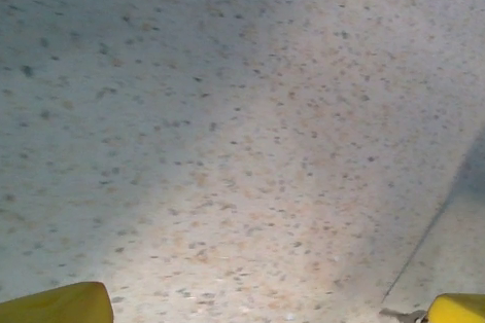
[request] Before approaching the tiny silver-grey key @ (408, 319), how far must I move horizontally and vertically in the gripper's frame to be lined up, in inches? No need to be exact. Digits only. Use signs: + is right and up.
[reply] (3, -6)
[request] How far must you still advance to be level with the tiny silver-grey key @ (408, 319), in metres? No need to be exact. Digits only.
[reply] 0.12
